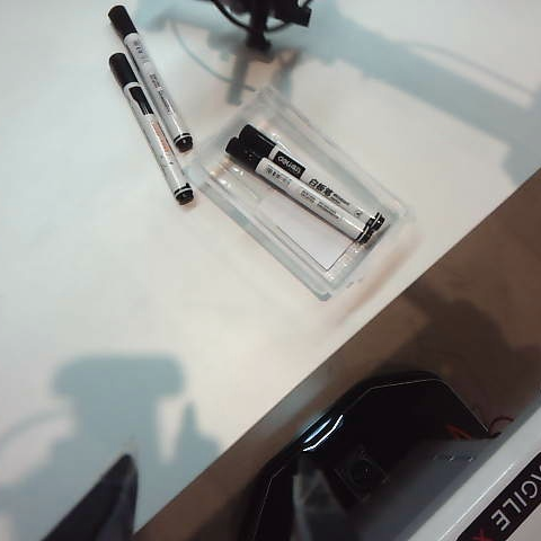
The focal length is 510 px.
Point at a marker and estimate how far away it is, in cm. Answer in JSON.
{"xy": [121, 67], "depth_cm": 44.3}
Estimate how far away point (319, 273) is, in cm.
43.0
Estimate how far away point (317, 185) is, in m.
0.434
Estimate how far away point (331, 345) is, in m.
0.420
